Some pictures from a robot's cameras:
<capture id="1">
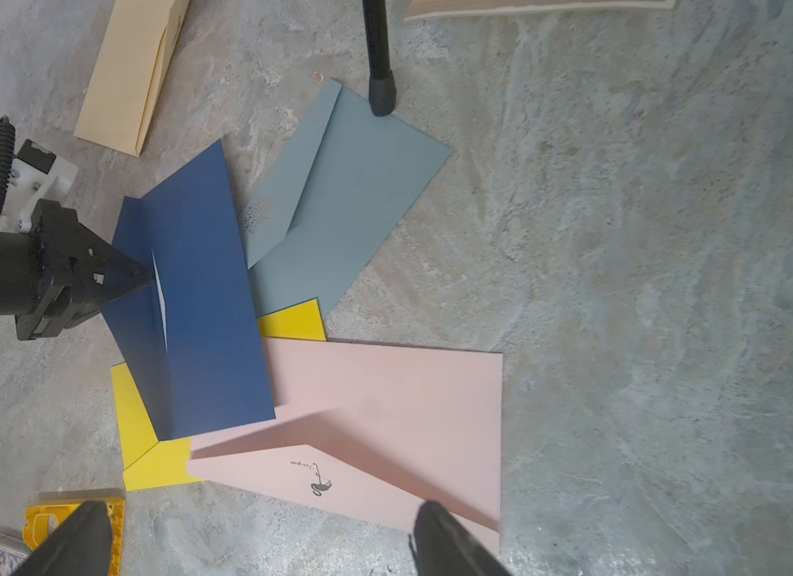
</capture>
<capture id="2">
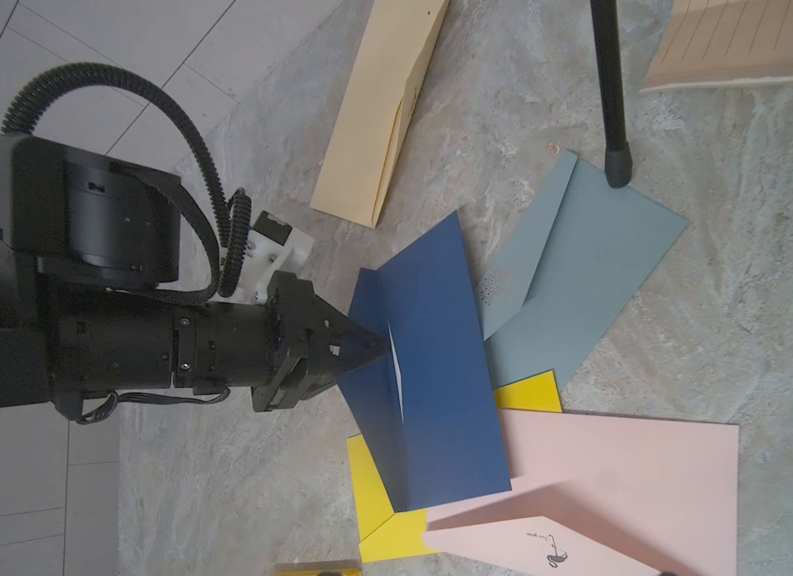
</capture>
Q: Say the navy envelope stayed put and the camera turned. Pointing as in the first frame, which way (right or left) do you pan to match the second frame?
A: left
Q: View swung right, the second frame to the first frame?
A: yes
